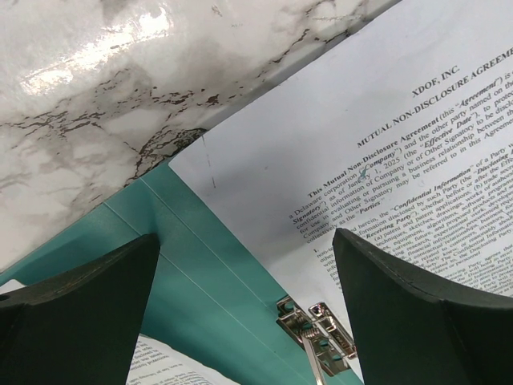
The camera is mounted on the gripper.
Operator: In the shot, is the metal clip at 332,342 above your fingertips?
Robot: No.
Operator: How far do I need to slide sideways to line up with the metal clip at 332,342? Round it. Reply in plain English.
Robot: The left/right displacement of the metal clip at 332,342 relative to the tool tip is 6 centimeters to the right.
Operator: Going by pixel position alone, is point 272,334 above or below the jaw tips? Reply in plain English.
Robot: Point 272,334 appears below the jaw tips in the photo.
